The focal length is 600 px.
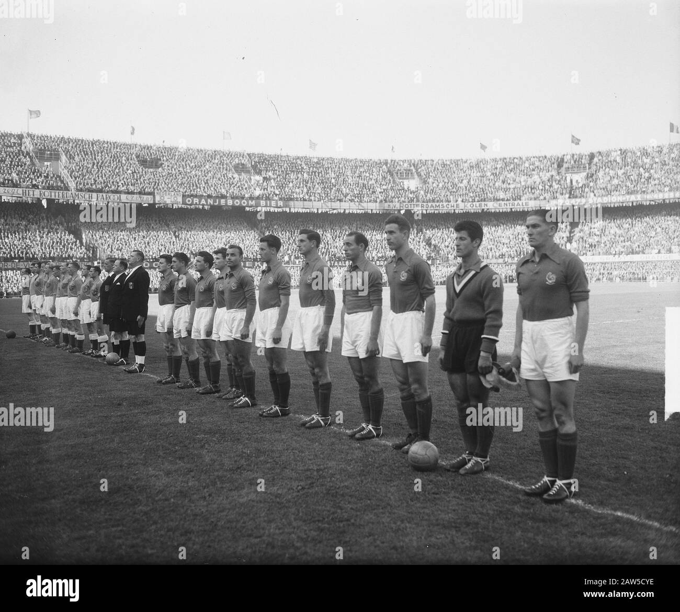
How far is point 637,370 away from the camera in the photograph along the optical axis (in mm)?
10562

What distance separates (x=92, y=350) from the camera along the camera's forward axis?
1395 cm

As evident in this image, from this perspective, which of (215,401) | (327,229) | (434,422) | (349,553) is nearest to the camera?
(349,553)

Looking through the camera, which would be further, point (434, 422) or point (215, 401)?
point (215, 401)

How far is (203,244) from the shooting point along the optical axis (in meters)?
46.7

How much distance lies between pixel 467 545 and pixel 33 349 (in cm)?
1399

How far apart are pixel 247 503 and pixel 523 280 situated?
288cm

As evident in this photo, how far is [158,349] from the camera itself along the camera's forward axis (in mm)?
14680

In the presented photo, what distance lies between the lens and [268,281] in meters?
7.96

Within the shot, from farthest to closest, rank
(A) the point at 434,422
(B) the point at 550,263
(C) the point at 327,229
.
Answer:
(C) the point at 327,229 → (A) the point at 434,422 → (B) the point at 550,263

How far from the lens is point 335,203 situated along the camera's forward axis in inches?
2007

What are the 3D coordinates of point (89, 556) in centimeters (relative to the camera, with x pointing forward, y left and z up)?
(393, 164, -164)

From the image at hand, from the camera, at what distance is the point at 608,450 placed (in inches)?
238

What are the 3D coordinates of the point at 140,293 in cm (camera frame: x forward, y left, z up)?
(1138, 377, 24)

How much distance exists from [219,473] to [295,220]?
156 ft

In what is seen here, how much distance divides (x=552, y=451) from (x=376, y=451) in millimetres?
1914

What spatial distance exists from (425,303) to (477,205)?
4937cm

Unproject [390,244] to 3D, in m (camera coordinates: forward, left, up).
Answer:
(6.25, -0.53, 0.64)

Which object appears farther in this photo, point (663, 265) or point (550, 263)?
point (663, 265)

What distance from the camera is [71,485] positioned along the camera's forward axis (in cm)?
526

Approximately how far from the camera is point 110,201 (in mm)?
42625

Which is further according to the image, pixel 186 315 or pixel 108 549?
pixel 186 315

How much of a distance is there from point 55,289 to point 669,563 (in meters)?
15.5
